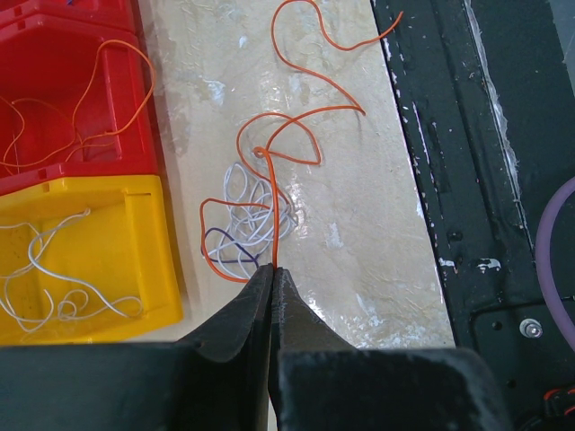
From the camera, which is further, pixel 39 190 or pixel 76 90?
pixel 76 90

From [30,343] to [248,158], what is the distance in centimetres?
21.7

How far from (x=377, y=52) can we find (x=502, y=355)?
241mm

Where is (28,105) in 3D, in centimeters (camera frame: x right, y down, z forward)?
(-25.5, -10.9, 33.4)

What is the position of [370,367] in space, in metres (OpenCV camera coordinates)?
(0.007, 0.014, 0.032)

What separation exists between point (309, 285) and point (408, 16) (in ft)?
0.73

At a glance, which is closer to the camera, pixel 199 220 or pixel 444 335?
pixel 444 335

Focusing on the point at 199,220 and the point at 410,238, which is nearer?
the point at 410,238

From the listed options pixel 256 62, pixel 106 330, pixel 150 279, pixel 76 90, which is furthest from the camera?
pixel 76 90

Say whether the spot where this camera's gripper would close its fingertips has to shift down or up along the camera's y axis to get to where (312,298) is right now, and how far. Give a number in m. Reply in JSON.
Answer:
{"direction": "down", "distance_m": 0.040}

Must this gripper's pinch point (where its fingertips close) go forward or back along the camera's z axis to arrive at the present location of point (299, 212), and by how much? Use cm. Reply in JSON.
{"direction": "forward", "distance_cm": 13.6}

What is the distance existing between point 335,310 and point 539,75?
0.22 meters

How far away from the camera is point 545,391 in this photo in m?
0.23

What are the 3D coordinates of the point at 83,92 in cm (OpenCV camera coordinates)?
(-19.8, -11.8, 32.7)

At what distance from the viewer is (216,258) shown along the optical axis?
0.983 feet

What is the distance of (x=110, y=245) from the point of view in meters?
0.32

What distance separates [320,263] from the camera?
11.00 inches

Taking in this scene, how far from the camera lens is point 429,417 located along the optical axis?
2.9cm

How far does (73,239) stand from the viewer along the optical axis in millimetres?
331

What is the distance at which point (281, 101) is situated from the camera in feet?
0.95

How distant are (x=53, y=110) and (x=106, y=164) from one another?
0.13m

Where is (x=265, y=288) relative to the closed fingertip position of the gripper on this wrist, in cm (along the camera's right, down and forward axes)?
(-0.1, -0.2, -3.4)

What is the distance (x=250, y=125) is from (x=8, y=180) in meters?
0.18

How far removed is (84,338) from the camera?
0.781 ft

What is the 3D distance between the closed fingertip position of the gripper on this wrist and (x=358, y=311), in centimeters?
14.5

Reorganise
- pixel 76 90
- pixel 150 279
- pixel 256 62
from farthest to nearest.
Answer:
pixel 76 90 > pixel 256 62 > pixel 150 279

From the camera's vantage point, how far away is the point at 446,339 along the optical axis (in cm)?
25.7
